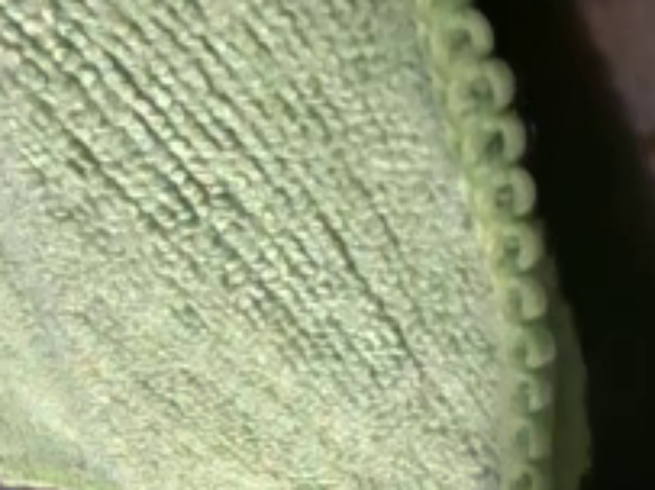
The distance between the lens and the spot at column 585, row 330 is 8.4 cm.
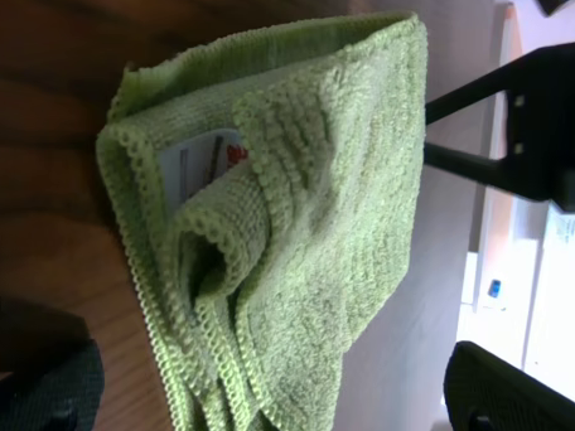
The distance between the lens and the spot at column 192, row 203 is 7.9 cm.
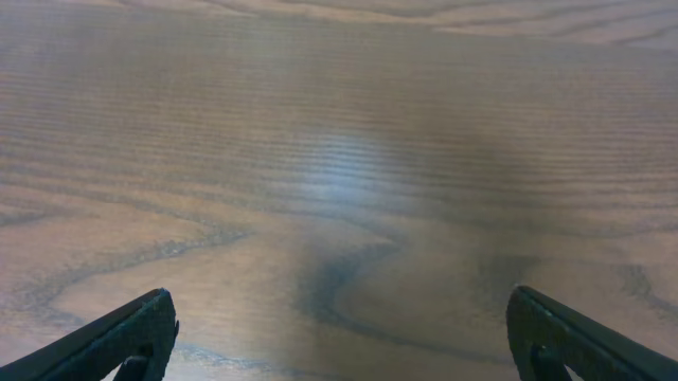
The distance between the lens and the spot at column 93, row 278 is 17.6 cm.
